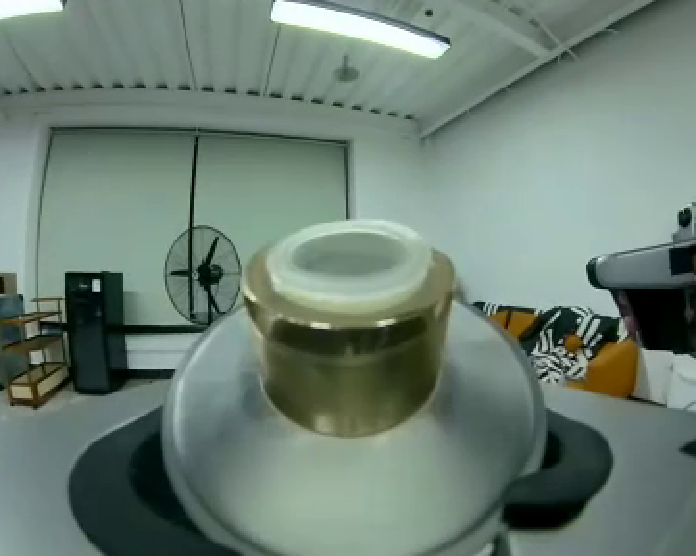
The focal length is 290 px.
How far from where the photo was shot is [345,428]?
0.236ft

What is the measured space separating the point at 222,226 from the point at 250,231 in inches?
12.80

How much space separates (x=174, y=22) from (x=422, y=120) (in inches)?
119.49

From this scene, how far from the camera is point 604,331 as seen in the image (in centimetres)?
164.1

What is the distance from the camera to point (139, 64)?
189.2cm

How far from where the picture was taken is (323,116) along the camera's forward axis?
306.2 centimetres

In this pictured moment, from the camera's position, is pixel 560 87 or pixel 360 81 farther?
pixel 360 81

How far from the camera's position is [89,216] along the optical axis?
2.468m

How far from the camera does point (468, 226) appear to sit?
3.124m

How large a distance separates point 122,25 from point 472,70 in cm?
319.3

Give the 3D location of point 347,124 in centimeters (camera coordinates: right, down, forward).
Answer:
(-1.3, -184.7, 317.3)

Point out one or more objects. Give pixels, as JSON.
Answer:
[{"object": "glass container", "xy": [350, 393]}]

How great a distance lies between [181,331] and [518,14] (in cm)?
431.3

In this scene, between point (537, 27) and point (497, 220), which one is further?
point (497, 220)

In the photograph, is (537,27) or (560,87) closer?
(537,27)

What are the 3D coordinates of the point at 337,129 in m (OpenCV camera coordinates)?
(-0.129, -1.753, 3.148)

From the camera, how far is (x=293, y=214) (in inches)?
129.43

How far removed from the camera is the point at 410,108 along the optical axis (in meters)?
3.151
